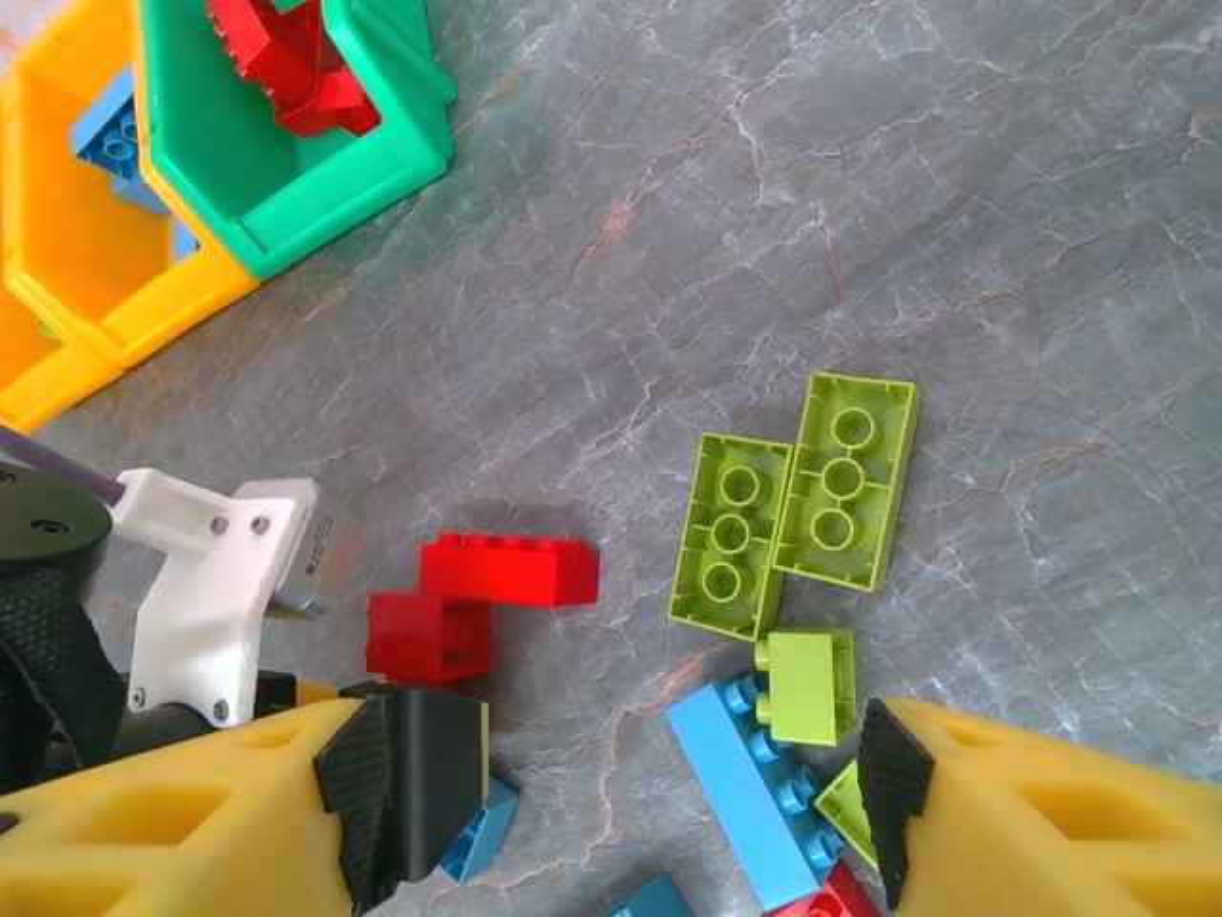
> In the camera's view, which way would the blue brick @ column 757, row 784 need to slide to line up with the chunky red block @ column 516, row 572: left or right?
left
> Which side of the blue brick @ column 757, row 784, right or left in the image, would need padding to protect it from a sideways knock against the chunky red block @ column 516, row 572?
left
